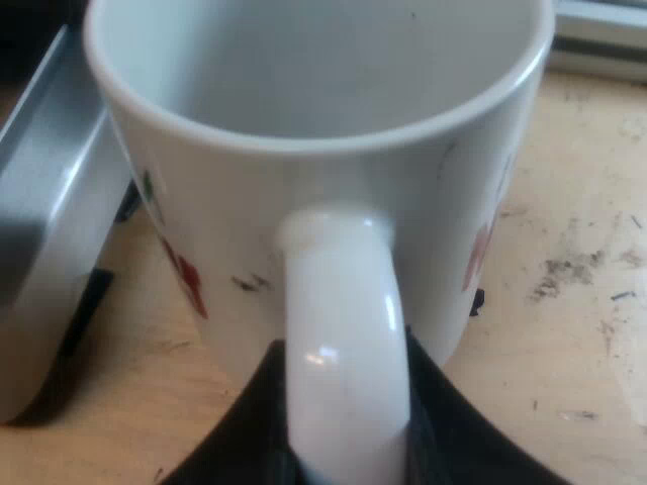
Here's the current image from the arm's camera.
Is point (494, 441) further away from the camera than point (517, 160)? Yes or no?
No
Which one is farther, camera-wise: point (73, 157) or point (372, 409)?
point (73, 157)
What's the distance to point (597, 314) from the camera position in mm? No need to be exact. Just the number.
226
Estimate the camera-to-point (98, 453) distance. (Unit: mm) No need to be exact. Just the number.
195
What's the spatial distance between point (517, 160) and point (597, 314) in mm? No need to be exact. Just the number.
75
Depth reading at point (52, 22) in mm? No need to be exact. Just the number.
218
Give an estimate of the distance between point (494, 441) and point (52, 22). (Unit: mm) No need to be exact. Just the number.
212
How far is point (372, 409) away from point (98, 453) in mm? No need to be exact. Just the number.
145
